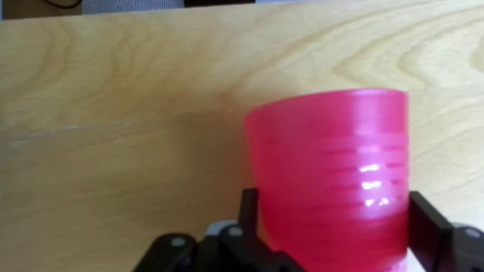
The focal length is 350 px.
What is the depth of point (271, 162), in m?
0.144
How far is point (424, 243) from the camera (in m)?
0.139
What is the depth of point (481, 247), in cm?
11.2
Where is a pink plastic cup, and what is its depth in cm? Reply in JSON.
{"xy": [329, 176], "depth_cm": 13.3}
